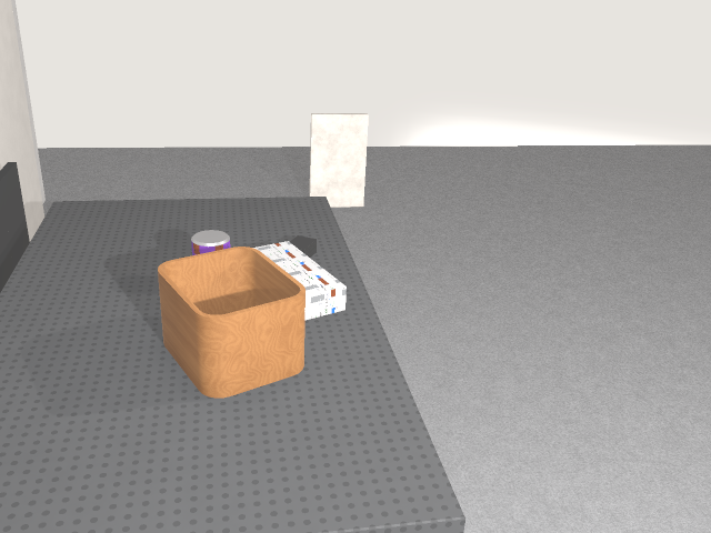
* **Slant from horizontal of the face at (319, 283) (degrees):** 0
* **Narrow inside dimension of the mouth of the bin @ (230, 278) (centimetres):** 17
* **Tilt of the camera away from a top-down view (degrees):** 65
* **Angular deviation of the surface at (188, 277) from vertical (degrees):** 0
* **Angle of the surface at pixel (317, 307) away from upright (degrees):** 0
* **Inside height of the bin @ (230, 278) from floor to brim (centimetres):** 13
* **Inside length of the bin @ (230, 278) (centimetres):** 21
